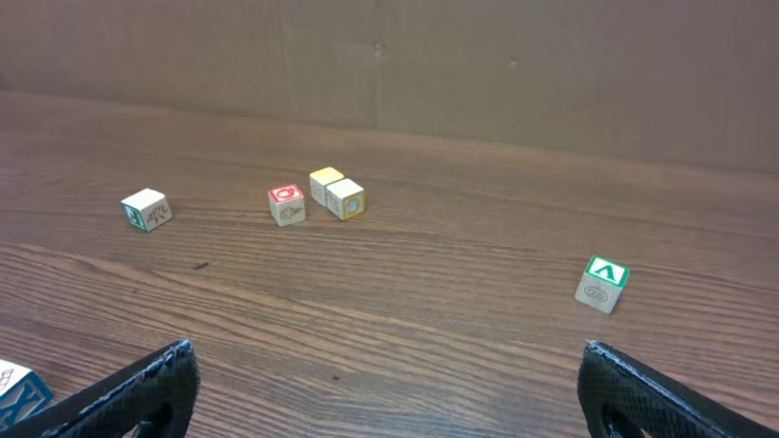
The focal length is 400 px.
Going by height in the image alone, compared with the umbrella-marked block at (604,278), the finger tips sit lower.
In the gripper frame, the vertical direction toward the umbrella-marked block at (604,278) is down.
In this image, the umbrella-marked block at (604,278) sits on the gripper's right.
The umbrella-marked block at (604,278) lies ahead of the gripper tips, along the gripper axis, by 18.9 cm.
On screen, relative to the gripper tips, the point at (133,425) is lower.
